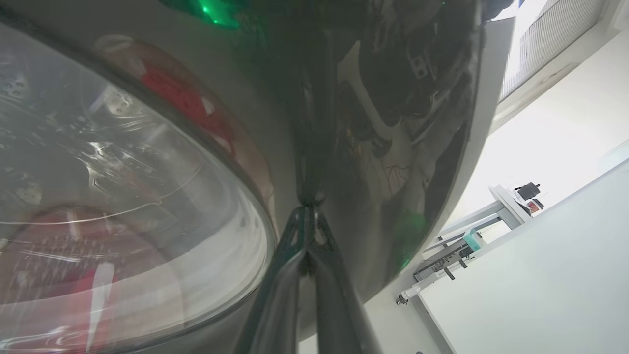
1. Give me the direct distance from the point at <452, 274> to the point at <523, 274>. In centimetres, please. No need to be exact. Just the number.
31
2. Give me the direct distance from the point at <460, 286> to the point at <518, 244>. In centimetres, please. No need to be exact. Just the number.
35
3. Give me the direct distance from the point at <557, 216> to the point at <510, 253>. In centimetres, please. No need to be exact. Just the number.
28
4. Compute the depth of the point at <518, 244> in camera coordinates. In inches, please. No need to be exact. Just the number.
45
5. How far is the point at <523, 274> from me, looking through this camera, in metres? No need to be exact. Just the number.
1.09
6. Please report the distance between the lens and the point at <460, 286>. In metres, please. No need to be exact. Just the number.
1.22
